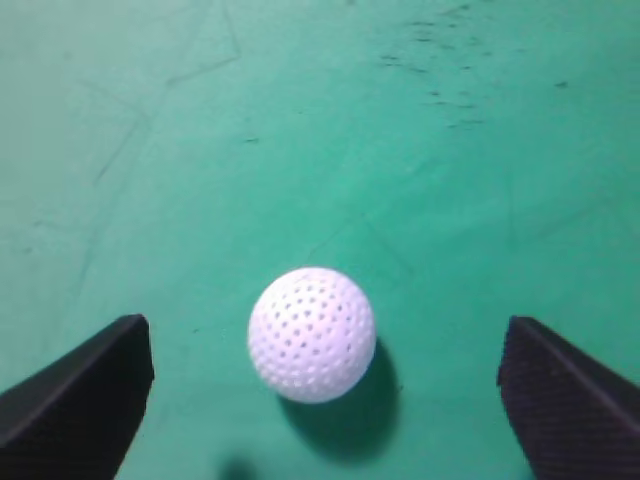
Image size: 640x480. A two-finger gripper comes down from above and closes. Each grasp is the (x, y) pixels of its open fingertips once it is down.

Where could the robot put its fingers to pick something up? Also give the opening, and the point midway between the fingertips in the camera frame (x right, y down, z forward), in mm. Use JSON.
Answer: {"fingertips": [[260, 417], [359, 255]], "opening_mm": 63, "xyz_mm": [-3, 37, 167]}

